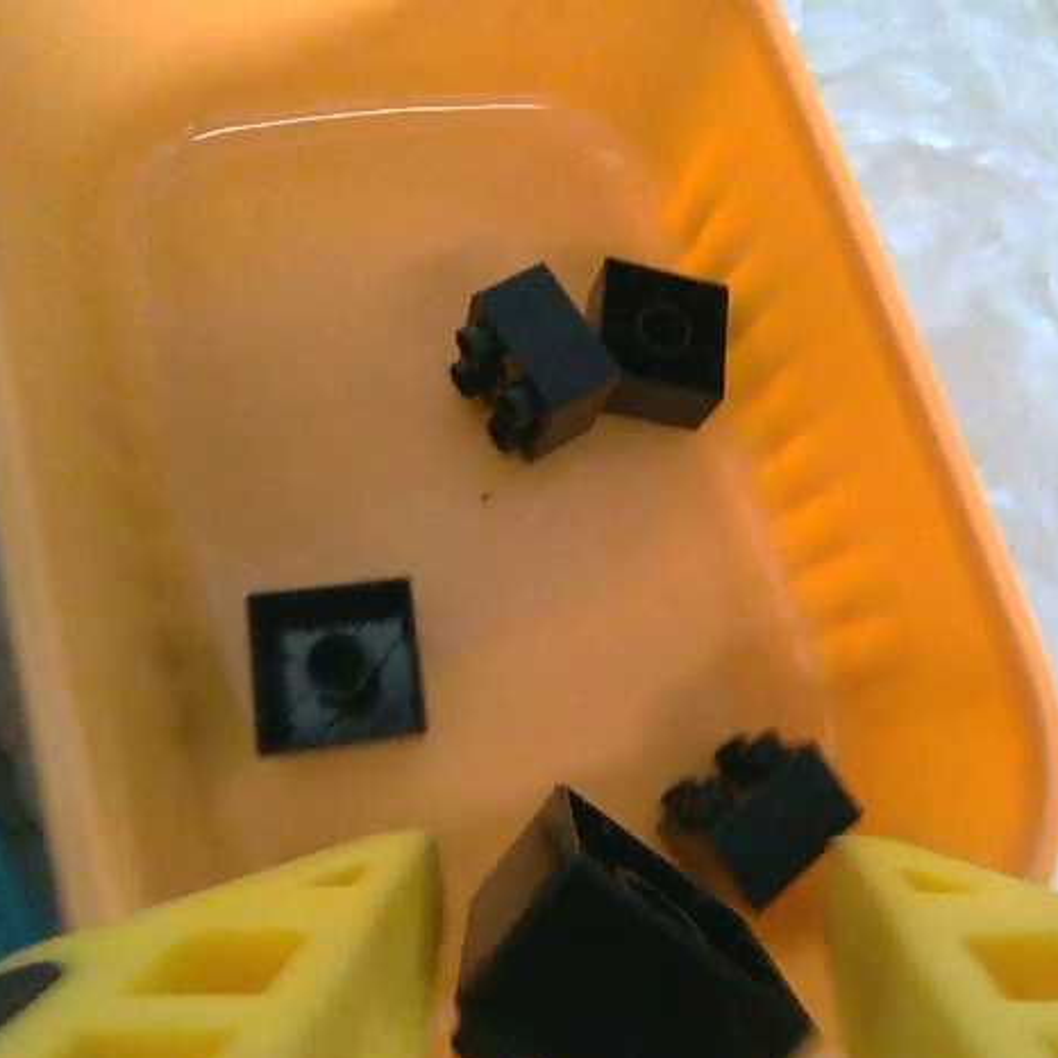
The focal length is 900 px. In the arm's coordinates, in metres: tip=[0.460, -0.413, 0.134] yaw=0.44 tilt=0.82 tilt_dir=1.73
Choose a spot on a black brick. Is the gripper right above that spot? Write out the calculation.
Black brick: at (609, 966)
Going straight down, the gripper lands at: (635, 878)
Gap right in the picture: about -0.003 m
Gap up in the picture: about -0.009 m
Picture right, in the arm's axes = (cos(yaw), sin(yaw)) = (cos(0.44), sin(0.44)) = (0.905, 0.426)
Picture up, in the arm's axes = (-sin(yaw), cos(yaw)) = (-0.426, 0.905)
Move = gap right * picture right + gap up * picture up = -0.003 * (0.905, 0.426) + (-0.009) * (-0.426, 0.905) = (0.001, -0.009) m
New position = tip + move = (0.460, -0.413) + (0.001, -0.009) = (0.461, -0.422) m
Distance to move = sqrt(0.001^2 + (-0.009)^2) = 0.009 m
Lined up (within 0.02 m)? 0.009 < 0.02, so yes
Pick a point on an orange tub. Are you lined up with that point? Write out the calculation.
Orange tub: at (916, 591)
Going straight down, the gripper lands at: (635, 878)
Gap right in the picture: about 0.081 m
Gap up in the picture: about 0.056 m
Picture right, in the arm's axes = (cos(yaw), sin(yaw)) = (cos(0.44), sin(0.44)) = (0.905, 0.426)
Picture up, in the arm's axes = (-sin(yaw), cos(yaw)) = (-0.426, 0.905)
Move = gap right * picture right + gap up * picture up = 0.081 * (0.905, 0.426) + 0.056 * (-0.426, 0.905) = (0.049, 0.085) m
New position = tip + move = (0.460, -0.413) + (0.049, 0.085) = (0.509, -0.328) m
Distance to move = sqrt(0.049^2 + 0.085^2) = 0.098 m
Lined up (within 0.02 m)? 0.098 >= 0.02, so no
